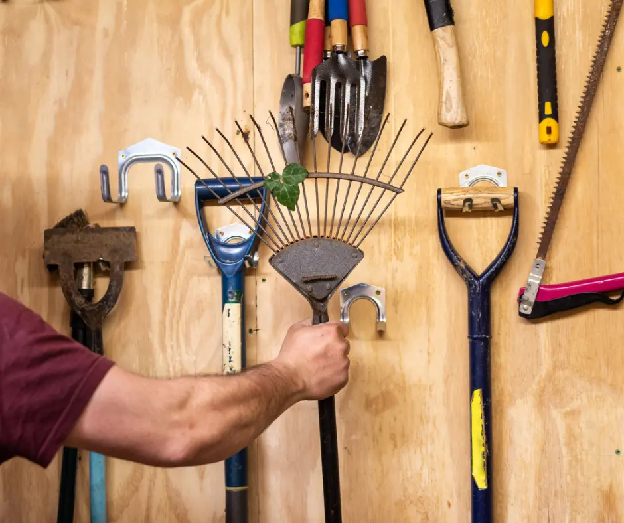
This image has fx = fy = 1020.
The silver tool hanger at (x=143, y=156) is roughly 0.12 meters across.
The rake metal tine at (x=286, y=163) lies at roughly 1.45 meters from the camera.
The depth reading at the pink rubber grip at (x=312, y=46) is 1.42 meters.
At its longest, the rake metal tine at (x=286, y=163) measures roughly 0.18 meters.
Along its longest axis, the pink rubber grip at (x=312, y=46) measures 0.09 meters.
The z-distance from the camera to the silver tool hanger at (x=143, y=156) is 1.51 meters.
